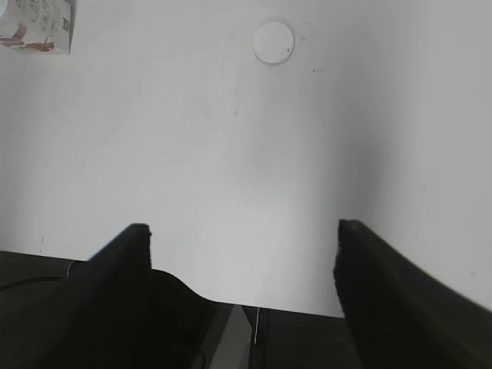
To line the hand up with the bottle, how far left or right, and how far up or down?
(1) left: 18 cm and down: 5 cm
(2) right: 18 cm and down: 5 cm
(3) right: 18 cm and up: 5 cm
(4) left: 18 cm and up: 5 cm
(4)
Tell me the along-axis distance from the gripper's tips to the bottle.
(1) 26 cm
(2) 51 cm
(1)
